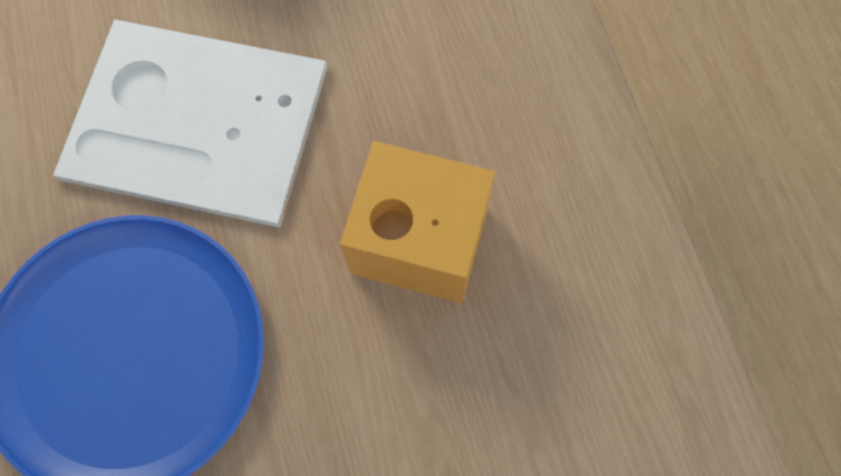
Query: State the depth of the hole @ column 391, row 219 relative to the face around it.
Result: 2.2 cm
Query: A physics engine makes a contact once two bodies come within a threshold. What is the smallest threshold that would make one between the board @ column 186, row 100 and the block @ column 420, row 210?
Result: 5.5 cm
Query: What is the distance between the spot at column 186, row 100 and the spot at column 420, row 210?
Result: 20.0 cm
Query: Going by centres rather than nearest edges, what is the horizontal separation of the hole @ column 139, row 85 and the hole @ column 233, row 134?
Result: 7.8 cm
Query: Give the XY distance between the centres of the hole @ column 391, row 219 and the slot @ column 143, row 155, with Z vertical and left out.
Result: 18.4 cm
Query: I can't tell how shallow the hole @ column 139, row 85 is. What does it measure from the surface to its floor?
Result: 0.7 cm
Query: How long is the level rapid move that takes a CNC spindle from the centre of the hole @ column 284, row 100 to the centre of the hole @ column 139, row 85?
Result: 10.3 cm
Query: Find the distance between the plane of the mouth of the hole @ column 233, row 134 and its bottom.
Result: 0.4 cm
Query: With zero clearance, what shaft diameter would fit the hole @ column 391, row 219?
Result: 2.5 cm
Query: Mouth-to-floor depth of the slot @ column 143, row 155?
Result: 0.4 cm
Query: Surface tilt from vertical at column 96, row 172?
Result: 90 degrees
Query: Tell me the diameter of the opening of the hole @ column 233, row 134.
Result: 1.0 cm
